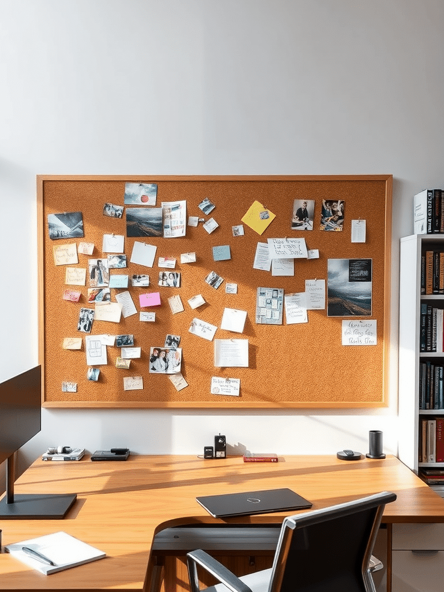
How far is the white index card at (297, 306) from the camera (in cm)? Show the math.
Edge pixels: (296, 292), (296, 323)
Physical span: about 14.6 cm
Apparent span = 323 - 292 = 31 px
Focal length: about 630 px
Distance = focal length * physical span / apparent span = 630 * 14.6 / 31 = 296.7 cm
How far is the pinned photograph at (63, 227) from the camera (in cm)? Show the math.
Edge pixels: (48, 225), (83, 225)
Physical span: about 16.5 cm
Apparent span = 83 - 48 = 35 px
Distance = focal length * physical span / apparent span = 630 * 16.5 / 35 = 297.0 cm
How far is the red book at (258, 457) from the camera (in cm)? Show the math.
Edge pixels: (242, 457), (278, 457)
Physical span: about 16.1 cm
Apparent span = 278 - 242 = 36 px
Distance = focal length * physical span / apparent span = 630 * 16.1 / 36 = 281.8 cm
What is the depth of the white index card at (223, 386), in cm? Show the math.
Edge pixels: (210, 385), (240, 387)
Physical span: about 14.1 cm
Apparent span = sqrt((240 - 210)^2 + (387 - 385)^2) = 30 px
Distance = focal length * physical span / apparent span = 630 * 14.1 / 30 = 296.1 cm
